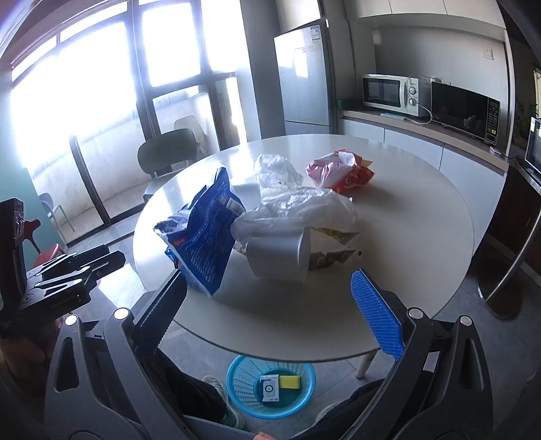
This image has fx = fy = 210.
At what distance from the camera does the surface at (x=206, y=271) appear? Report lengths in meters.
approximately 0.220 m
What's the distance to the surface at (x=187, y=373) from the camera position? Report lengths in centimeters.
approximately 69.4 cm
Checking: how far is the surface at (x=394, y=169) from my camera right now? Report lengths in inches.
approximately 17.6 in
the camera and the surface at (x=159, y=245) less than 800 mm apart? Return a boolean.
true
